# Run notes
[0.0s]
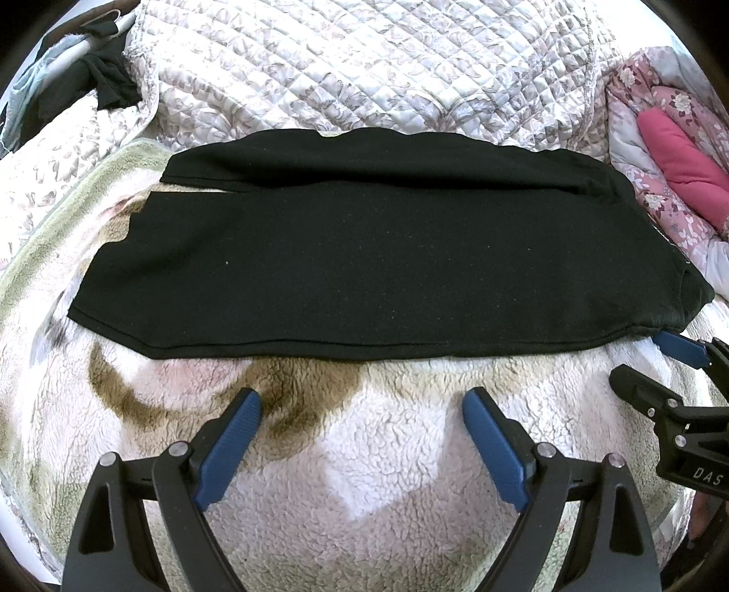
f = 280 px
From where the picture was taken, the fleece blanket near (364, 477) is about 9 centimetres away.
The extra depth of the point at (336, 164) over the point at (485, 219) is 3 centimetres.
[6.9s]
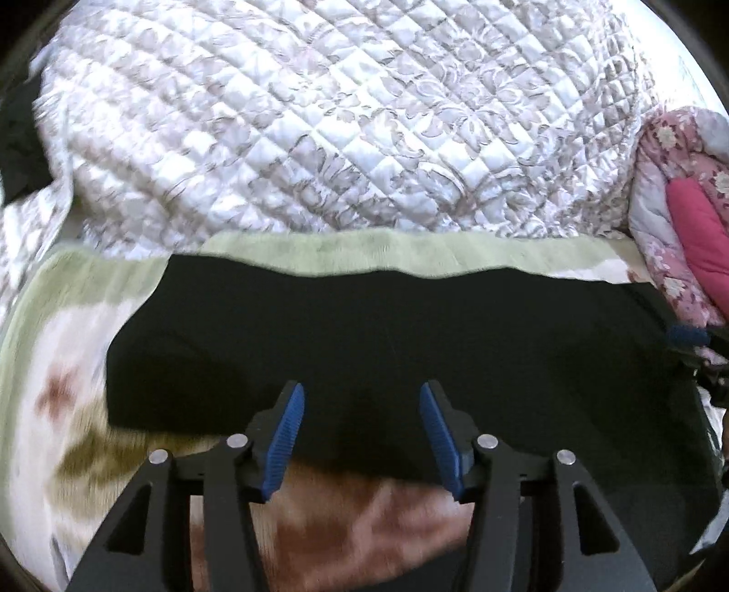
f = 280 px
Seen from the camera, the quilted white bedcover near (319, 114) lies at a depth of 21 centimetres.
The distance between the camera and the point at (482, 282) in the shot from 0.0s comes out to 14 centimetres.
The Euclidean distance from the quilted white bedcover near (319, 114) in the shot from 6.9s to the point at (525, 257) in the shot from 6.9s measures 26 centimetres.
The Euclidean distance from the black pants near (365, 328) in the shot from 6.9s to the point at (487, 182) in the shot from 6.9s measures 22 centimetres.
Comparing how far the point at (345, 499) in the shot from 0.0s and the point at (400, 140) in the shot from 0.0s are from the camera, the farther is the point at (400, 140) in the shot from 0.0s.
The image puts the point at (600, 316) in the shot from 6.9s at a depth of 19 centimetres.
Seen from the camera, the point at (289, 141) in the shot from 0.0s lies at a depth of 25 centimetres.
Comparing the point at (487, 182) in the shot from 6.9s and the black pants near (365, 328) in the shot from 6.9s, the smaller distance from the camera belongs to the black pants near (365, 328) in the shot from 6.9s.
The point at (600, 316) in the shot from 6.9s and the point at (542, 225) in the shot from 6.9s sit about 18 centimetres from each other.
